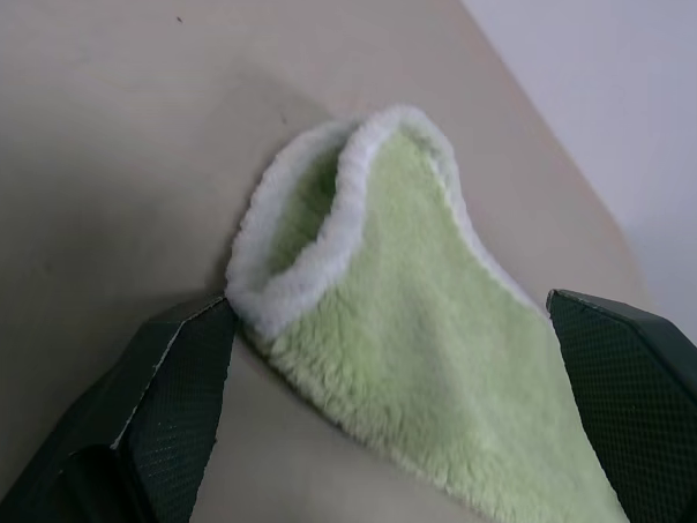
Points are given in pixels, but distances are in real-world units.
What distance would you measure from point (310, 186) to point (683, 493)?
9.6 cm

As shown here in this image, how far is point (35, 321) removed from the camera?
74mm

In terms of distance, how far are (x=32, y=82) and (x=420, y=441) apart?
0.12 metres

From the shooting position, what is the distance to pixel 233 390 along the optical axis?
0.09 meters

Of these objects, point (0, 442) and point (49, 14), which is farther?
point (49, 14)

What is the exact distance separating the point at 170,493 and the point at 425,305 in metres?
0.09

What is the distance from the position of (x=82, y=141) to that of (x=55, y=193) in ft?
0.04

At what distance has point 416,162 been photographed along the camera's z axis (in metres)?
0.16

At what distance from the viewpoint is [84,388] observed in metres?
0.07

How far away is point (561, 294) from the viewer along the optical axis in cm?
9.6

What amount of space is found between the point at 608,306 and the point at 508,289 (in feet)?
0.38

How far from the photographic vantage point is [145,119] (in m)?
0.10

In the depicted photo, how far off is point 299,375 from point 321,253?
2.7 cm

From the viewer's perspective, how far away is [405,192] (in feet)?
0.49

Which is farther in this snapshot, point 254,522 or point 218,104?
point 218,104

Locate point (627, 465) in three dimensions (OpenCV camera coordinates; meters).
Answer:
(0.045, 0.033, 0.072)

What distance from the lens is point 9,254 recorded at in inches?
2.92

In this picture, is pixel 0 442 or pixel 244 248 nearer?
pixel 0 442

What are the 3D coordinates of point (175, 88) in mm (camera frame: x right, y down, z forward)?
(-42, -43, 112)

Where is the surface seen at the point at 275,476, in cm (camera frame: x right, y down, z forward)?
(-1.5, 4.3, 9.0)

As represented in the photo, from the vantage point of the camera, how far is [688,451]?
0.196ft
